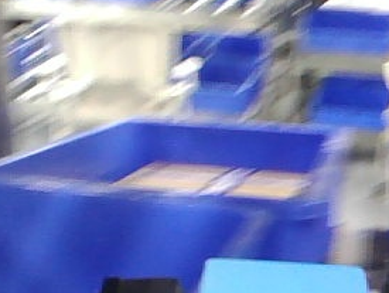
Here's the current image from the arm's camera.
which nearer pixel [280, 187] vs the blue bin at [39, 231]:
the blue bin at [39, 231]
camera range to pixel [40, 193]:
0.642 metres
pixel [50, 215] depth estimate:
0.644 metres
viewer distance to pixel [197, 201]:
0.615 metres
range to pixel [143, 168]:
1.018 metres
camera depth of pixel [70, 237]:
0.643 metres
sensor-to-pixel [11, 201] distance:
0.650 metres
